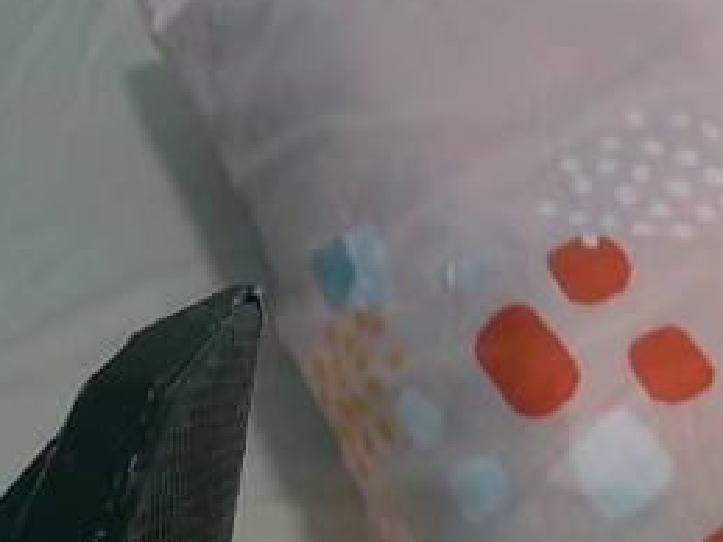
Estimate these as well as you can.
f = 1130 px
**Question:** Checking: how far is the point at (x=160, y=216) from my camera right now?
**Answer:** Its depth is about 616 millimeters.

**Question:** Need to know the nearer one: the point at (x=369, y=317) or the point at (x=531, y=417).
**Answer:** The point at (x=531, y=417) sits closer.

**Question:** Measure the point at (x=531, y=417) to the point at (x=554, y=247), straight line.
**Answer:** Around 55 millimeters.

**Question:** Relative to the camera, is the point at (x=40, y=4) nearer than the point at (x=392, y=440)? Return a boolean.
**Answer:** false

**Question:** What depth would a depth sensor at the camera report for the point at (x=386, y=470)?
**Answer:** That's 362 millimeters.

